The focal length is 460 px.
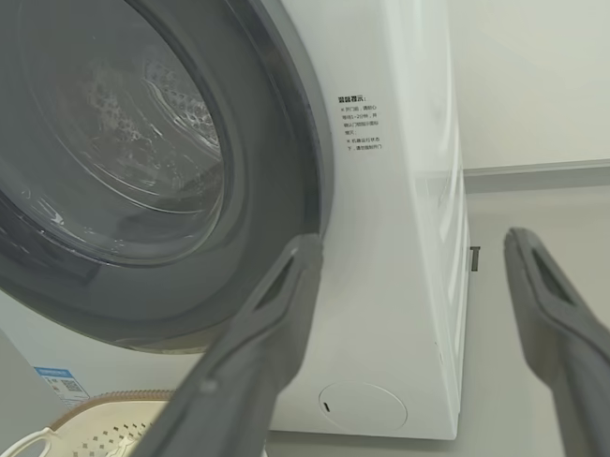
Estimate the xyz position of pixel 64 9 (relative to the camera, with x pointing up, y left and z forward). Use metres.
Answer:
(0.178, 0.193, 0.406)

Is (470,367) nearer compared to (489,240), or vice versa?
(470,367)

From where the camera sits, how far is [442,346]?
470 mm

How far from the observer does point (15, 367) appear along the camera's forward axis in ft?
3.22

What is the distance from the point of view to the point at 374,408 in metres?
0.55

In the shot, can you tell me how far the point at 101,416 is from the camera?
0.64 m

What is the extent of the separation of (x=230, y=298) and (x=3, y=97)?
289mm

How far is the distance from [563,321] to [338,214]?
332mm

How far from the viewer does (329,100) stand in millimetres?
348

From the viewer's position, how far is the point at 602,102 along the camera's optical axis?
32.49 inches

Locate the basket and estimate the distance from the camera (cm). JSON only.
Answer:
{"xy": [50, 448], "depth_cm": 60.8}

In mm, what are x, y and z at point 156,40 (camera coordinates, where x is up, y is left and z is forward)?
(152, 118, 394)

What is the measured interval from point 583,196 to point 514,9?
437 millimetres

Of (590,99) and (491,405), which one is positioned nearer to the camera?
(491,405)

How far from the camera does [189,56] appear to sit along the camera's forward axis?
34.8 centimetres

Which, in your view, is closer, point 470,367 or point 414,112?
point 414,112

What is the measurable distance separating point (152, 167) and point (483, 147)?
0.72 metres

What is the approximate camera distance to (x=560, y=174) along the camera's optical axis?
1.02 metres
